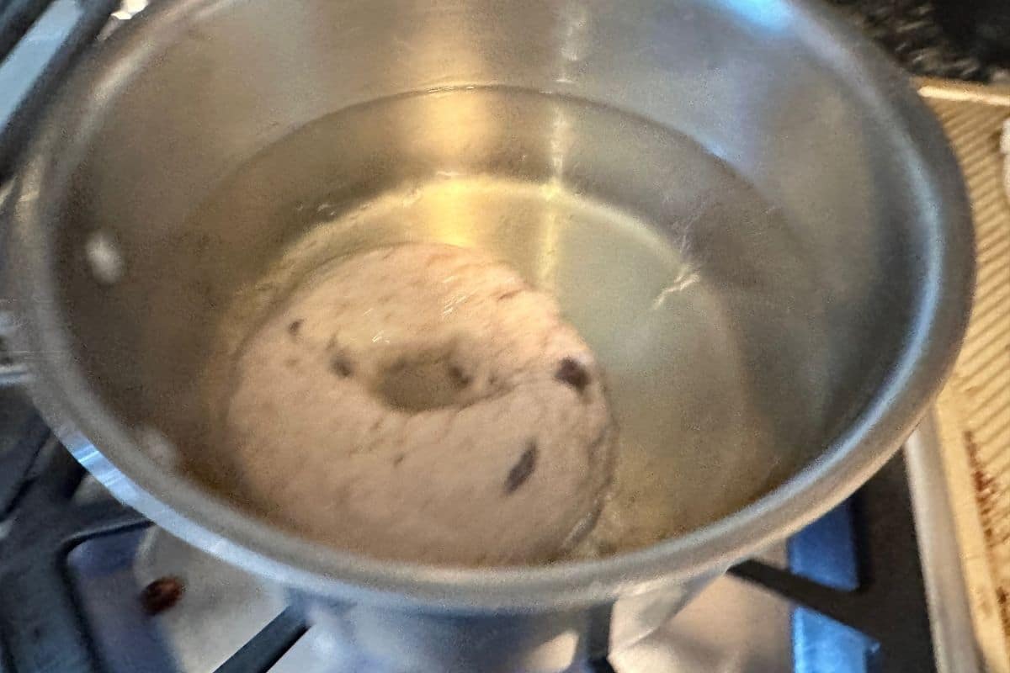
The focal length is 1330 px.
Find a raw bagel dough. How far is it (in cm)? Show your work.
Location: (422, 413)
Edge pixels: (234, 376), (610, 449)
Apparent span = √((610 - 234)² + (449 - 376)²) = 383 px
True span ≈ 10.0 cm
Depth = focal length · true span / apparent span = 1330 · 10.0 / 383 = 34.7 cm
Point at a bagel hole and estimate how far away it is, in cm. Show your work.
Location: (424, 383)
Edge pixels: (378, 384), (470, 380)
Apparent span = √((470 - 378)² + (384 - 380)²) = 92 px
True span ≈ 2.5 cm
Depth = focal length · true span / apparent span = 1330 · 2.5 / 92 = 36.1 cm
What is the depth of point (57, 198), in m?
0.296
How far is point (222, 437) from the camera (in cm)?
34.0
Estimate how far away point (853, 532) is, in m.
0.320
